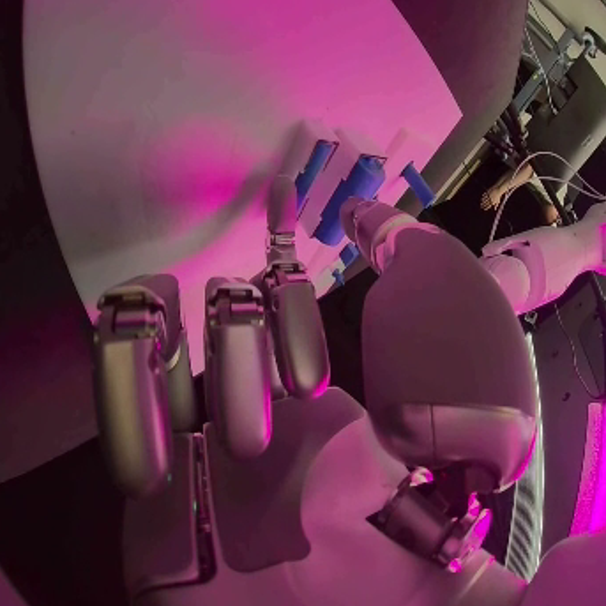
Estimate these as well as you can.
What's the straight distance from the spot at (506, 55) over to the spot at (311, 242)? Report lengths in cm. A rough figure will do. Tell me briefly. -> distance from the spot at (506, 55) to the spot at (311, 242) is roughly 35 cm
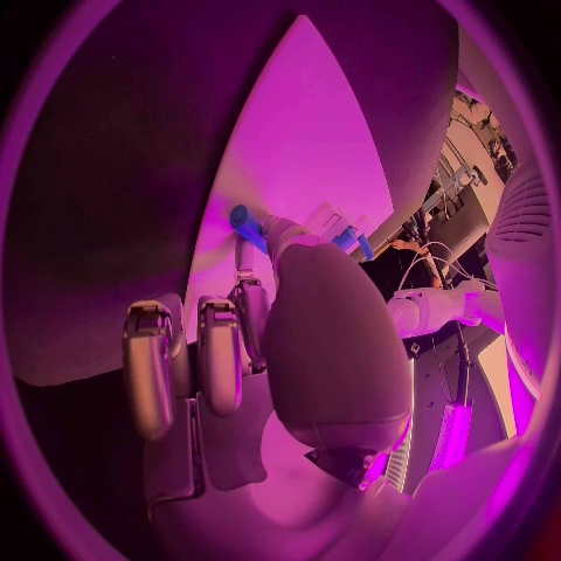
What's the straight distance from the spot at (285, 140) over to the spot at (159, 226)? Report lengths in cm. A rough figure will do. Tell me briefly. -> distance from the spot at (285, 140) to the spot at (159, 226) is roughly 9 cm
